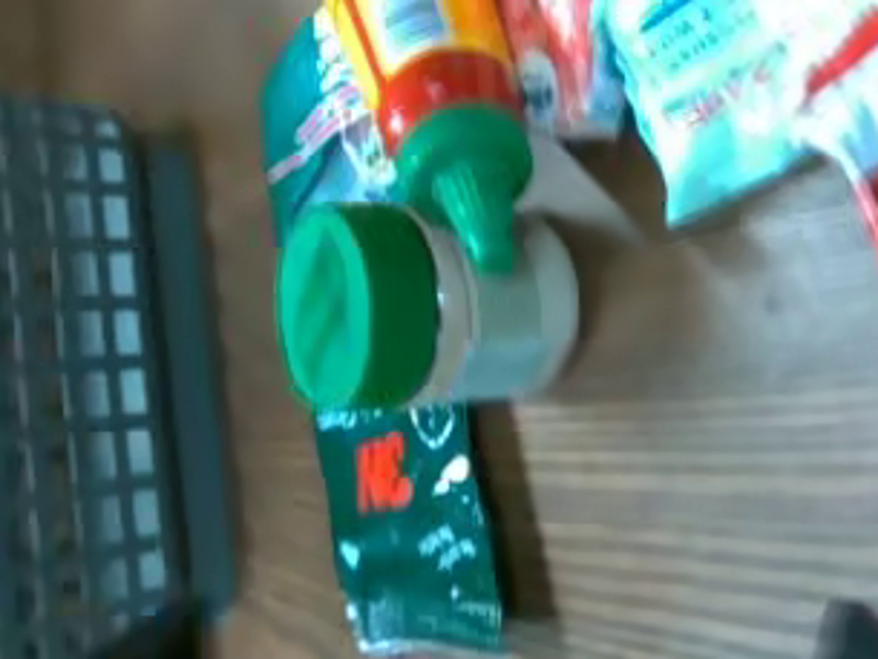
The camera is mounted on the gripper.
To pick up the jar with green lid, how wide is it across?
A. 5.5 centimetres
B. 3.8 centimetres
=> A
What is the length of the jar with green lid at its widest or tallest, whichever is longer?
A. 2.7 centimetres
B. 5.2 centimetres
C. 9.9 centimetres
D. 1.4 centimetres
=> C
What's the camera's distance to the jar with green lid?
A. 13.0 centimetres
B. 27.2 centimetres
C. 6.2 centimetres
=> B
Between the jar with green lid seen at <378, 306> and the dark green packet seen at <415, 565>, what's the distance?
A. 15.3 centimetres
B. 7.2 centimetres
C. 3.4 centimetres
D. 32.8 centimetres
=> A
